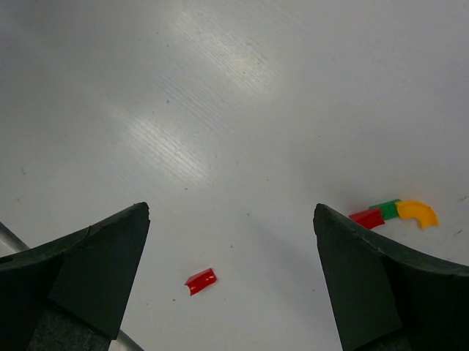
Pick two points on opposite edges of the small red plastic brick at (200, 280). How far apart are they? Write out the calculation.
Physical size ~ 3.2 cm
Edges: (189, 287), (214, 273)
Size in the image = sqrt((214 - 189)**2 + (287 - 273)**2) = 29 px
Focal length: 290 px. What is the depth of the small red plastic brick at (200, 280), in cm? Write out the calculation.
Depth = focal length * physical size / size in the image = 290 * 3.2 / 29 = 32.0 cm
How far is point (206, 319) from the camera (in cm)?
35.8
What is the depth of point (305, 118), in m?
0.306
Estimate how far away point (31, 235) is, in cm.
38.6
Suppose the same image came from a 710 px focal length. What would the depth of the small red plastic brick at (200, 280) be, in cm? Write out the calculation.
Depth = focal length * physical size / size in the image = 710 * 3.2 / 29 = 78.3 cm
